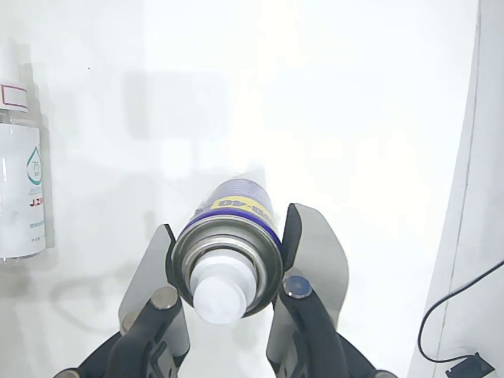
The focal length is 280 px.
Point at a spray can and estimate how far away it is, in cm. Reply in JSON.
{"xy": [228, 268], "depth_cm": 8.4}
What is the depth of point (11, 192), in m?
0.171
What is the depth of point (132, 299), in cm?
9.1
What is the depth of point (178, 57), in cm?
18.5
